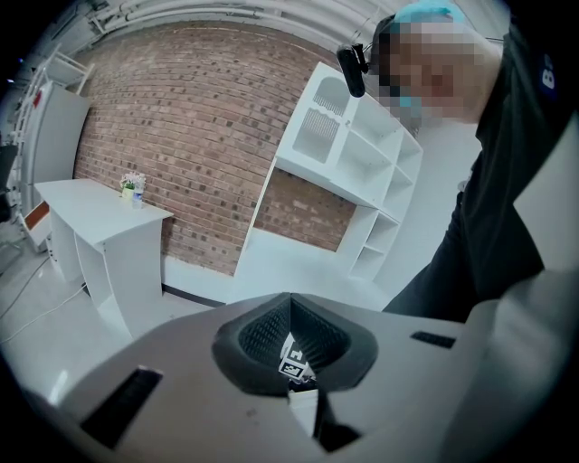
Depth to pixel (356, 184), please.
A) 170.9 centimeters
B) 92.8 centimeters
B

Camera-to-pixel (344, 184) range?
A) 69.9 centimeters
B) 159.3 centimeters
C) 105.5 centimeters
D) 46.3 centimeters
A

Is it pixel (364, 118) or pixel (333, 148) that's farther from the camera?
A) pixel (364, 118)
B) pixel (333, 148)
A

distance from camera to pixel (231, 136)?
A) 127.4 centimeters
B) 76.2 centimeters
C) 213.2 centimeters
D) 356.7 centimeters
B

How far is pixel (202, 226) from me, looking through this camera?
A) 89.2 centimeters
B) 62.8 centimeters
A

